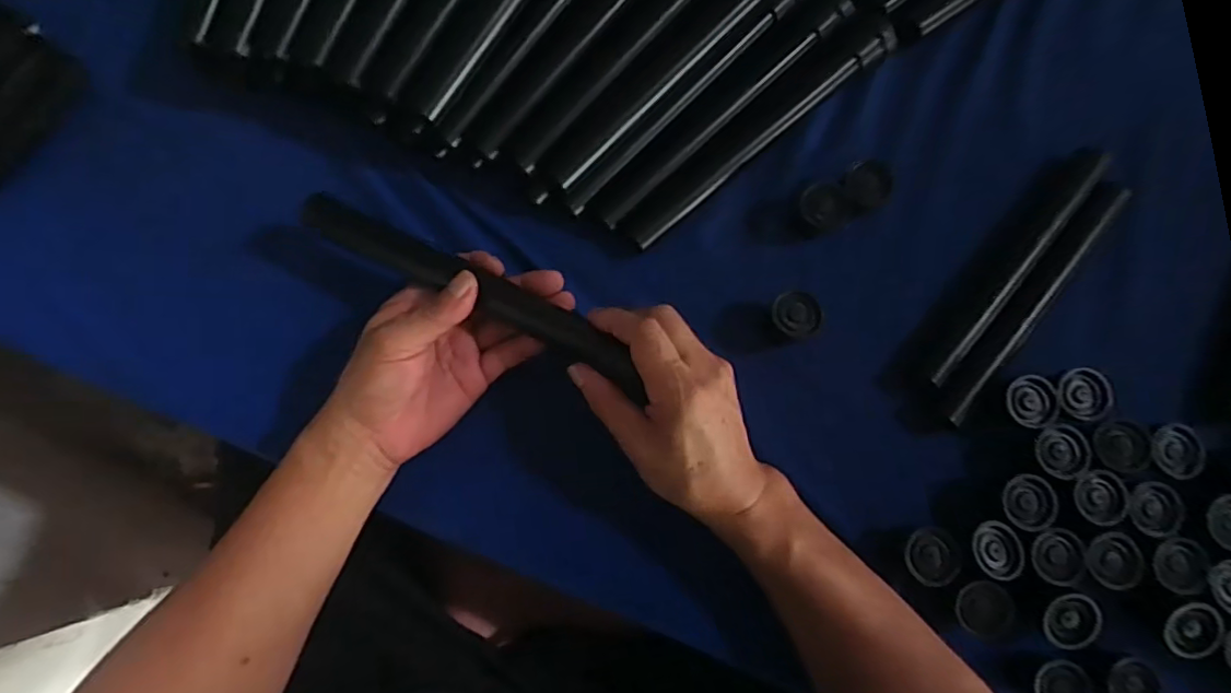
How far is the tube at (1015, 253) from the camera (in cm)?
43.7
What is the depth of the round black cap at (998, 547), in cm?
39.6
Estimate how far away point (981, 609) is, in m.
0.390
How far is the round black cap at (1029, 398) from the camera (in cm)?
41.8
